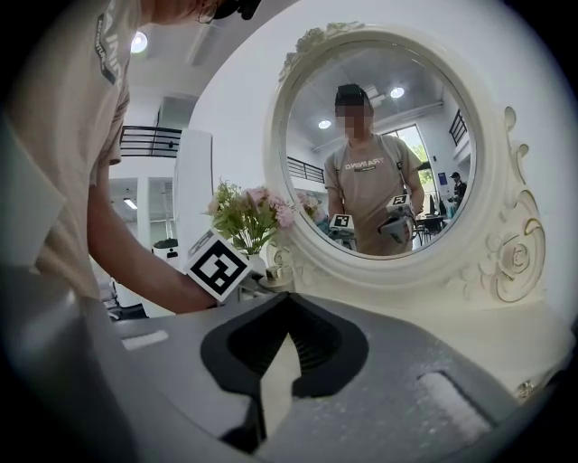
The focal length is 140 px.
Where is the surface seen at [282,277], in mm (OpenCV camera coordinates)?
(-14, 84, 236)

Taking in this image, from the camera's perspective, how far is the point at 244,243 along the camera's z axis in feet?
1.080

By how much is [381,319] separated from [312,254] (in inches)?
9.63

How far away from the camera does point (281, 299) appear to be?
0.094 metres

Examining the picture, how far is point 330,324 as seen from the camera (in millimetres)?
61

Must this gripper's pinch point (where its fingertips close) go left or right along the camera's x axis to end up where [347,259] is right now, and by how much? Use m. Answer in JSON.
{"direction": "right", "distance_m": 0.122}

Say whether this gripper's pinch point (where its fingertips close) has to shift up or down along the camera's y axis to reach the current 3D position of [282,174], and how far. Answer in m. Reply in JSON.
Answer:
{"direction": "up", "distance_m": 0.214}

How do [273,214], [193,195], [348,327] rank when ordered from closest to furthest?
[348,327] < [273,214] < [193,195]

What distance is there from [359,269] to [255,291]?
19.0cm

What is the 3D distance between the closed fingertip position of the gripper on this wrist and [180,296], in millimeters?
153

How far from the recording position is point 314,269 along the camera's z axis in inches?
12.46

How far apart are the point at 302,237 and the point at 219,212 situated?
0.215 meters

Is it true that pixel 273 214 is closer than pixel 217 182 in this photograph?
Yes

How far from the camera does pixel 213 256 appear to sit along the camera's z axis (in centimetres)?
15.2

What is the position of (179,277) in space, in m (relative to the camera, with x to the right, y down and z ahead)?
(-0.154, 0.066, 0.154)

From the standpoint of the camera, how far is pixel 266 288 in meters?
0.210

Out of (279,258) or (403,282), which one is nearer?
(403,282)

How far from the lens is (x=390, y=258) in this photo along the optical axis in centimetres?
22.2

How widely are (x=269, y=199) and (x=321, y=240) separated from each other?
0.496 ft

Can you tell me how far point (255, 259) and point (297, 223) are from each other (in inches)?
5.45

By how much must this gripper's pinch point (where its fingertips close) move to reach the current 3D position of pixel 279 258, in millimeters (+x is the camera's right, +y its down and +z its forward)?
(-22, 26, 269)

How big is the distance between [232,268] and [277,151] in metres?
0.354

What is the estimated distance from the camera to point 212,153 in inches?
35.76

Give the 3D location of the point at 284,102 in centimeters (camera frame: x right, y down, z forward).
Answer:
(-1.8, -38.8, 32.7)

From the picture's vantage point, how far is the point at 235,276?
0.158 meters

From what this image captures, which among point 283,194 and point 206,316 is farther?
point 283,194

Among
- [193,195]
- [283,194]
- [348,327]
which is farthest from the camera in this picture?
[193,195]
